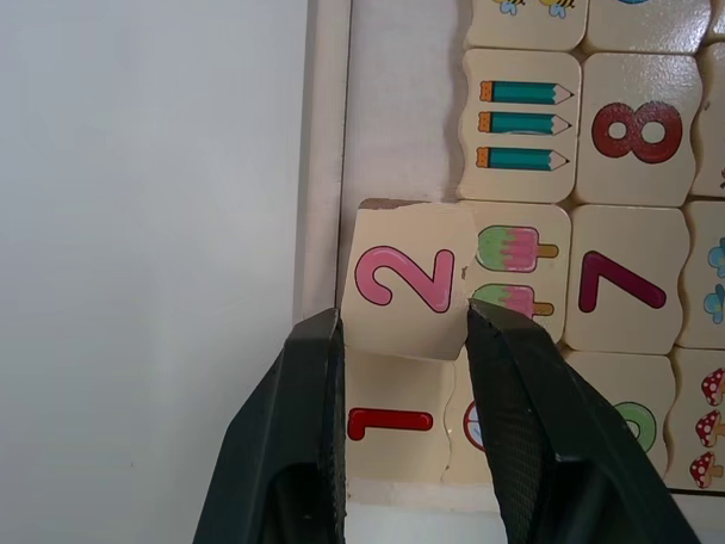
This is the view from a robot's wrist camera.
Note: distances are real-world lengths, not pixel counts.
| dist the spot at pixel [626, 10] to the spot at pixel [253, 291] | 112 millimetres |
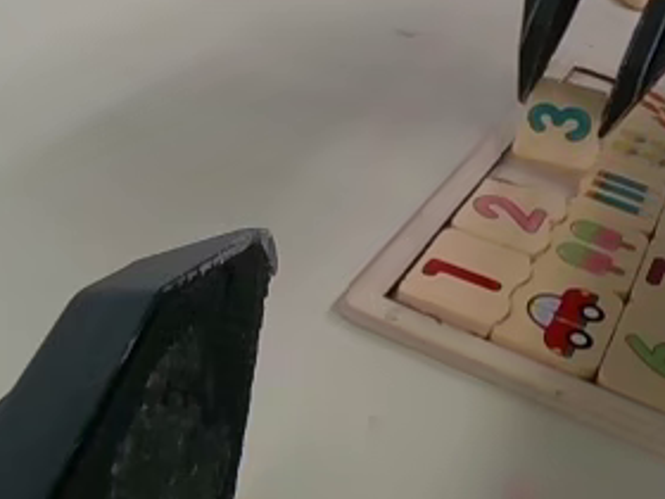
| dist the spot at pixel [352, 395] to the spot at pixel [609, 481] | 59 millimetres |
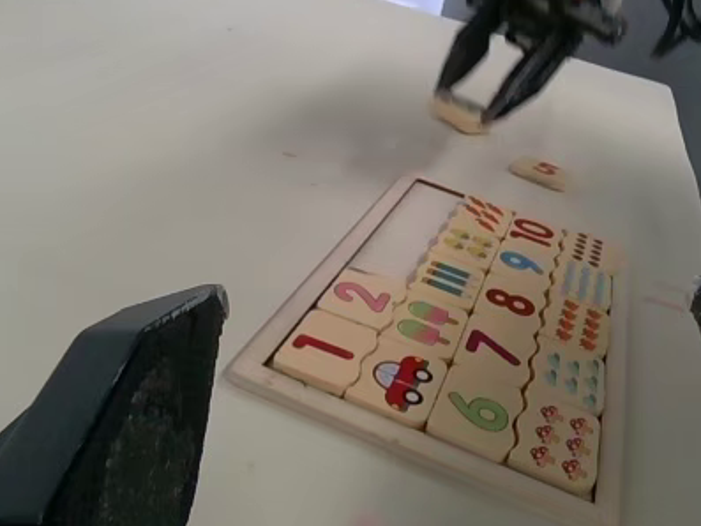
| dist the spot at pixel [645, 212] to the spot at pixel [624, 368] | 179 millimetres |
